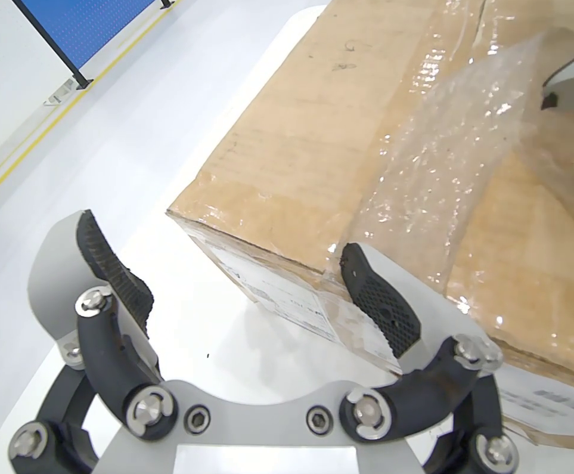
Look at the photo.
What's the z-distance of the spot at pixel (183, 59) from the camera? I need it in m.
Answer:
The spot at pixel (183, 59) sits about 2.072 meters away.
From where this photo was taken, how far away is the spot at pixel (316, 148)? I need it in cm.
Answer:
Approximately 15.4 centimeters.
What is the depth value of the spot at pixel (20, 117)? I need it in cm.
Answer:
Its depth is about 197.0 centimeters.
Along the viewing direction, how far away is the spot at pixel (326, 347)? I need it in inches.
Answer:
9.9 inches, roughly.
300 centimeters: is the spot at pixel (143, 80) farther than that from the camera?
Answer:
nope
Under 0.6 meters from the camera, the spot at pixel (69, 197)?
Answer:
nope
